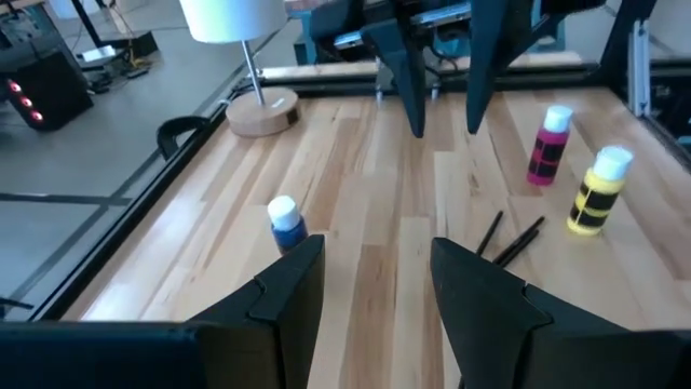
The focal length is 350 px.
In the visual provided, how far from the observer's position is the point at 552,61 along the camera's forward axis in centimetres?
70.4

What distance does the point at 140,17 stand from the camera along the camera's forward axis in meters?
4.72

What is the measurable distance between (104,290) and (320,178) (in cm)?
30.1

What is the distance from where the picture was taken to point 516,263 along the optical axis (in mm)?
366

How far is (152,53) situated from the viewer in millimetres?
4261

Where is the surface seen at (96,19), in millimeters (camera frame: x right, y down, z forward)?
(-3143, -2221, 4329)

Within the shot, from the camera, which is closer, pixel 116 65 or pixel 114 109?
pixel 114 109

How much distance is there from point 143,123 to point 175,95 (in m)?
0.50

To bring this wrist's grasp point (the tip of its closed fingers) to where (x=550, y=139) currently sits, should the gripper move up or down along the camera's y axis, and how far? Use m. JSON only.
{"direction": "up", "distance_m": 0.087}

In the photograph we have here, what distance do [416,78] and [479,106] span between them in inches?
1.92

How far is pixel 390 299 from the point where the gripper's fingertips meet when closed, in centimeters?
25.8

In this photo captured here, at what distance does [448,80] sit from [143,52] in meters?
4.51

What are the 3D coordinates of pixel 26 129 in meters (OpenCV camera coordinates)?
(-2.751, -0.584, 2.963)

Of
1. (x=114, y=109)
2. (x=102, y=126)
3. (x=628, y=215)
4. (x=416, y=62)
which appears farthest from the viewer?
(x=114, y=109)

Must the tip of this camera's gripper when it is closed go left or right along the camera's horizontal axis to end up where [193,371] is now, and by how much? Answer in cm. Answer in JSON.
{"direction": "left", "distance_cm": 2.6}

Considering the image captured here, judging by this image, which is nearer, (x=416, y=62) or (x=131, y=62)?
(x=416, y=62)

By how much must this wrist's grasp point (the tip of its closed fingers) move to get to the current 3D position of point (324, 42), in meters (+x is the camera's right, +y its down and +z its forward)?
(-0.027, -0.135, 0.151)

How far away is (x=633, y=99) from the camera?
0.56 metres

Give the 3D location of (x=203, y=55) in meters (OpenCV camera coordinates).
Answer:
(-1.641, -1.614, 3.958)

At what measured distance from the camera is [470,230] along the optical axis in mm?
408

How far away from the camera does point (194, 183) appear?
54.8 centimetres

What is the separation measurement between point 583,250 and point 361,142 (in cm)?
34.6

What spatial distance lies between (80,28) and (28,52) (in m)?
1.64

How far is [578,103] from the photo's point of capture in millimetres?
597

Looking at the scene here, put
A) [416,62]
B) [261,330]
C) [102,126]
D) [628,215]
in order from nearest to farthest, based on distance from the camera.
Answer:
[261,330], [416,62], [628,215], [102,126]

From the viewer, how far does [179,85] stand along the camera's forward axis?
3355 mm

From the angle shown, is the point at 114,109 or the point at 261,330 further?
the point at 114,109
